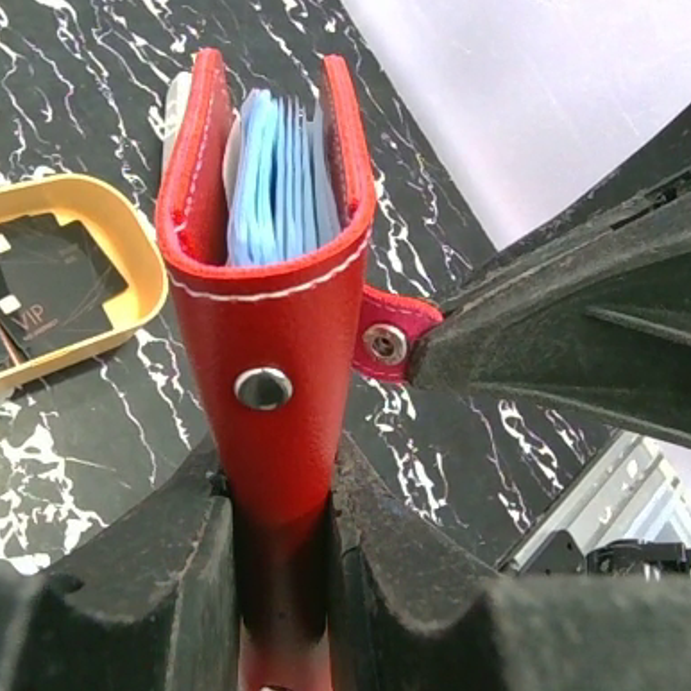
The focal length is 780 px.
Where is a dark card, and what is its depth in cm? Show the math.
Pixel: (43, 276)
Edges: (4, 224), (88, 337)
Apparent size = sqrt((88 - 4)^2 + (337 - 224)^2) = 141 px
Actual size: about 8.3 cm
Distance from the camera = focal length * actual size / apparent size = 780 * 8.3 / 141 = 45.9 cm
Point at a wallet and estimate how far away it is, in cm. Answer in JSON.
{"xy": [274, 321], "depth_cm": 8.5}
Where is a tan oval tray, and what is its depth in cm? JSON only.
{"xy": [70, 196], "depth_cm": 47.1}
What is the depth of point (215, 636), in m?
0.079
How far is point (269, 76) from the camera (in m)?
0.660
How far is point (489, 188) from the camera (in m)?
0.773
